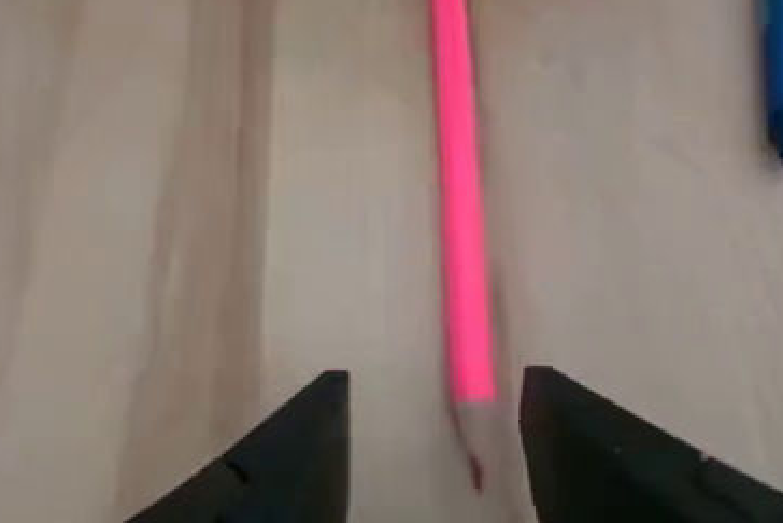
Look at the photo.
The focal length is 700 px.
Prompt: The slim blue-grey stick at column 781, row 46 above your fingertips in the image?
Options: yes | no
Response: yes

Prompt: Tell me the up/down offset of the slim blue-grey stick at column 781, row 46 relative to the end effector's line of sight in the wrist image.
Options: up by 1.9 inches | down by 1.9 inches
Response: up by 1.9 inches

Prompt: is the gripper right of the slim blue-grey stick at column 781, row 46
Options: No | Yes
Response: No

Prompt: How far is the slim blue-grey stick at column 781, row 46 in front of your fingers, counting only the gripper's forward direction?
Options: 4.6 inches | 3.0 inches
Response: 3.0 inches

